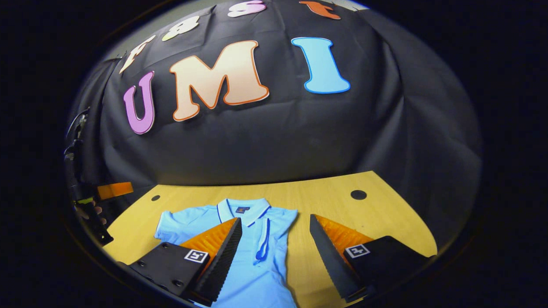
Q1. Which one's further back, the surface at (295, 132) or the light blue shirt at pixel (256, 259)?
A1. The surface at (295, 132)

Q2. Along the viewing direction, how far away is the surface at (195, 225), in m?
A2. 0.315 m

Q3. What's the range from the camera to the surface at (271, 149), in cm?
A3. 48.1 cm

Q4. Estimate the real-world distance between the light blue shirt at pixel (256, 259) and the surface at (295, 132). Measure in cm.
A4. 42.8 cm

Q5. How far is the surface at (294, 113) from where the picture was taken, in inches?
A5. 17.1 in

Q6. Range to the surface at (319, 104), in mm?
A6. 421 mm

